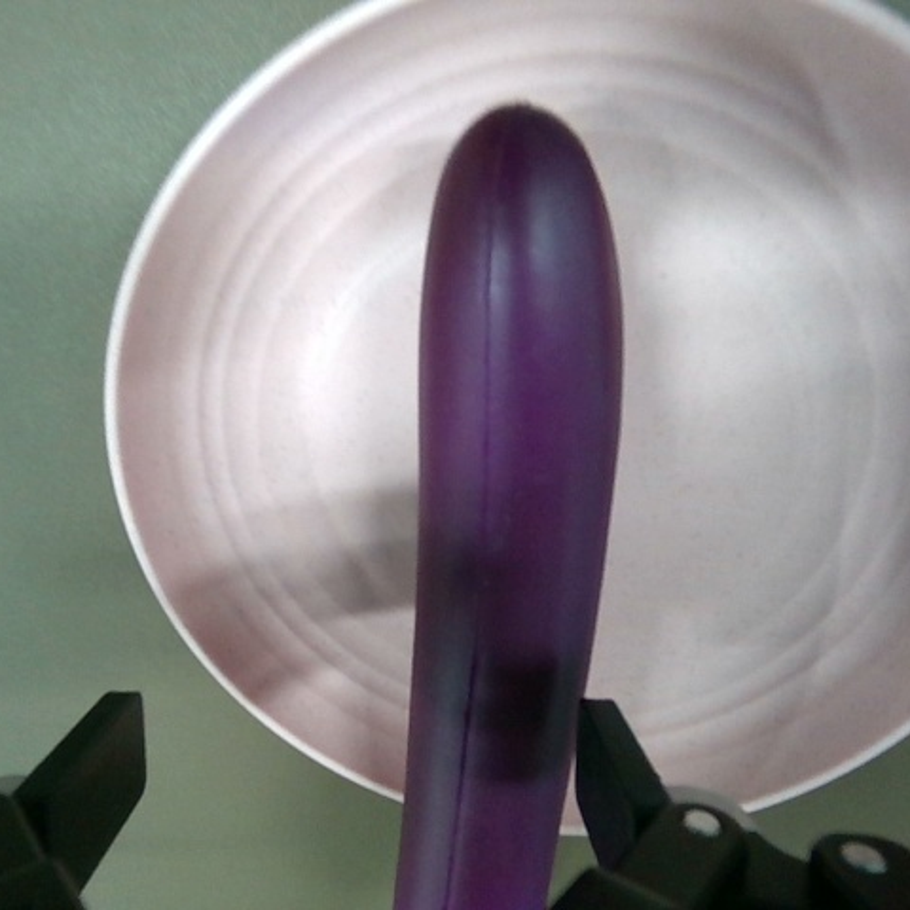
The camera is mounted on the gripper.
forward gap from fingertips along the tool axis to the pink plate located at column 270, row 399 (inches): 0.6
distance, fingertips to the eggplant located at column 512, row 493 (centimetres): 8.0
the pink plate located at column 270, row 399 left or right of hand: left
